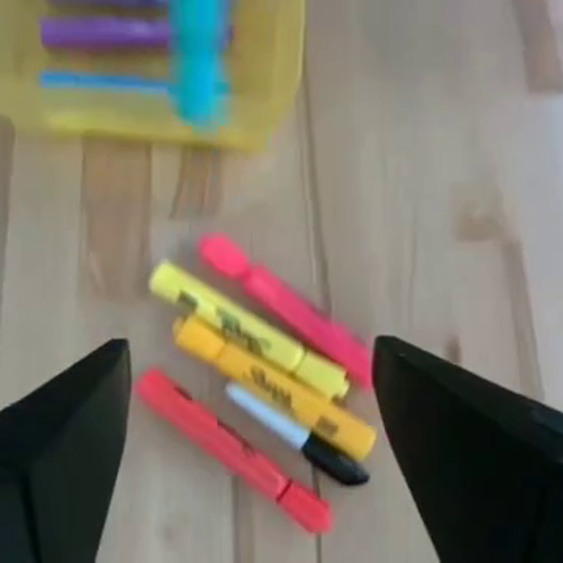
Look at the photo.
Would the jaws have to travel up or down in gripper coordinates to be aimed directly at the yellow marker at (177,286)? Down
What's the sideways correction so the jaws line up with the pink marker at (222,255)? 0.6 cm left
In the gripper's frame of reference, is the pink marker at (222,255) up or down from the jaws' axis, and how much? 3.3 cm down
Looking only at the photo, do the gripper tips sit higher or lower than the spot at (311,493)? Higher
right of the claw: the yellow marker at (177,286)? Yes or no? No
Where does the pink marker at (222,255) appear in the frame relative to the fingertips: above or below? Above
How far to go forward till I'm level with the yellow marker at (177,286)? ~16.5 cm
